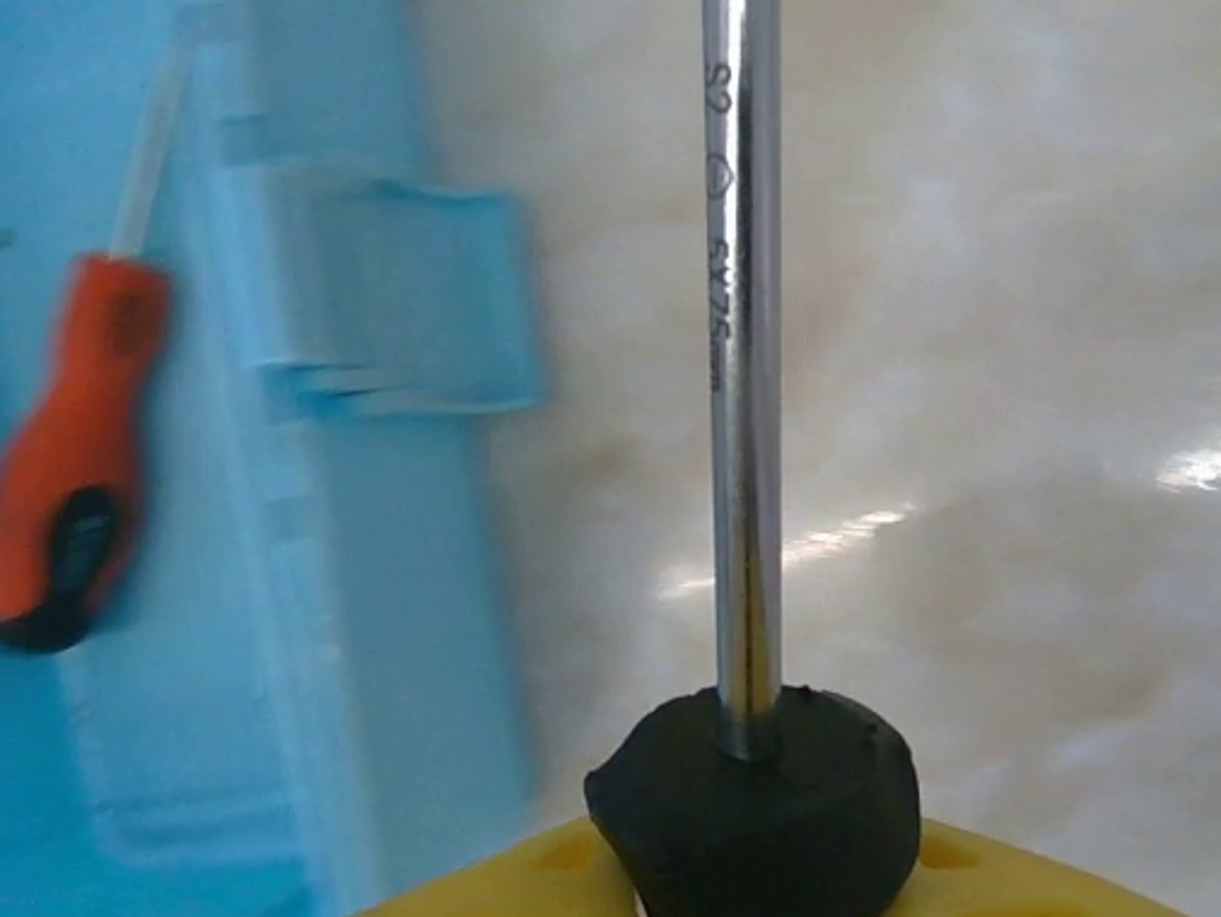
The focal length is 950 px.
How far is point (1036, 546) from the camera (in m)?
0.188
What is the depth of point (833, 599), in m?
0.200
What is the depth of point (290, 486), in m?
0.152
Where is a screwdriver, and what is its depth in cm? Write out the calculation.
Pixel: (63, 495)
Endpoints: (35, 651), (140, 126)
Span in pixels = sqrt((140 - 35)^2 + (651 - 126)^2) = 535 px
Physical span: about 13.4 cm
Distance = focal length * physical span / span in pixels = 950 * 13.4 / 535 = 23.8 cm
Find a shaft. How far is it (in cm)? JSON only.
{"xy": [756, 609], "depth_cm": 8.2}
